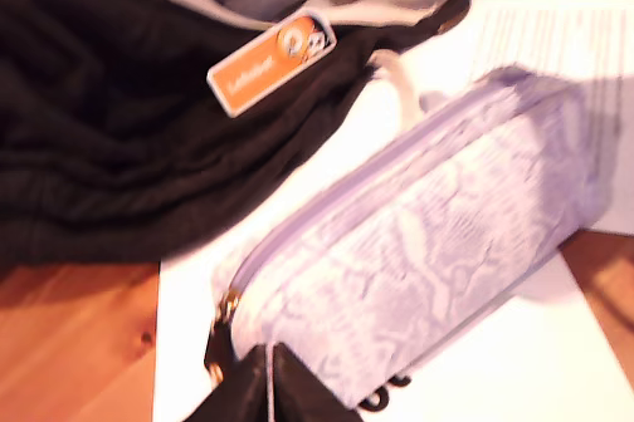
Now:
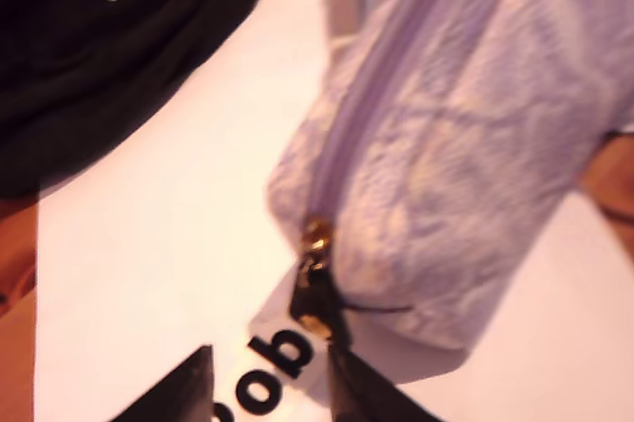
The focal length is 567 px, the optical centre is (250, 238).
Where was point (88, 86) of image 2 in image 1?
[216, 183]
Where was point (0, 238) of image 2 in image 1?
[146, 292]
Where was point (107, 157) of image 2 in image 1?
[226, 236]
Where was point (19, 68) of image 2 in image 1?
[166, 168]
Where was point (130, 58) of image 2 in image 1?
[247, 163]
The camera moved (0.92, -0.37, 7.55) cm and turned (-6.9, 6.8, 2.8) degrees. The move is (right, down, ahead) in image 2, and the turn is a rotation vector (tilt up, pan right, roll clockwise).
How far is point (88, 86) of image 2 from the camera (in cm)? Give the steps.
Same point in image 1: (216, 183)
Lens distortion: small
With the camera's turn undone = (216, 183) rotated by (6.9, -6.8, -2.8) degrees = (142, 115)
Disparity in x = 142 − 88 = 54 px
Pixels from centre = 142 − 250 = -108 px
Depth = (focal length × move right − pixels from centre × move ahead) ÷ disparity = (567 × 0.92 − (-108) × 7.55) ÷ 54 = (521.64 − (-815.4)) ÷ 54 = 1337.04 ÷ 54 = 24.8 cm
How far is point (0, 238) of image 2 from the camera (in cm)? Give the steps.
Same point in image 1: (146, 292)
Lens distortion: small
With the camera's turn undone = (146, 292) rotated by (6.9, -6.8, -2.8) degrees = (76, 231)
Disparity in x = 76 − 0 = 76 px
Pixels from centre = 76 − 250 = -174 px
Depth = (focal length × move right − pixels from centre × move ahead) ÷ disparity = (567 × 0.92 − (-174) × 7.55) ÷ 76 = (521.64 − (-1313.7)) ÷ 76 = 1835.34 ÷ 76 = 24.1 cm
